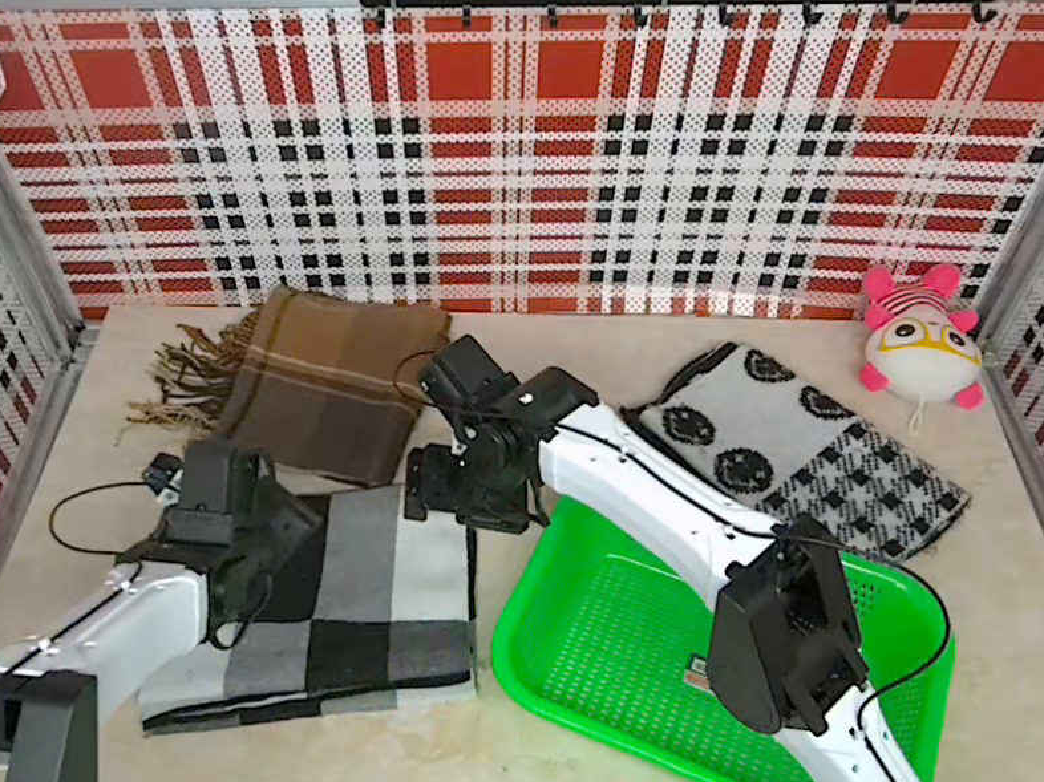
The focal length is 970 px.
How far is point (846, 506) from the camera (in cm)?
101.2
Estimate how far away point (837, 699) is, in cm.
64.7
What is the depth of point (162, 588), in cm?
62.7
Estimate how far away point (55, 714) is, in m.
0.46
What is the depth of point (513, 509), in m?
0.90
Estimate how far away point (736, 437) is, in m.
1.07
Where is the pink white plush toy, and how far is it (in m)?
(923, 345), 1.109 m
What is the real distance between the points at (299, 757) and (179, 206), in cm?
65.0
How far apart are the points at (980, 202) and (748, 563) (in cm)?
75.2
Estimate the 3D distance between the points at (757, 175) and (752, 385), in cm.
24.6
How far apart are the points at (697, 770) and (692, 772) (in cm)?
0.4
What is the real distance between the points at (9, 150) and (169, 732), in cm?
65.7
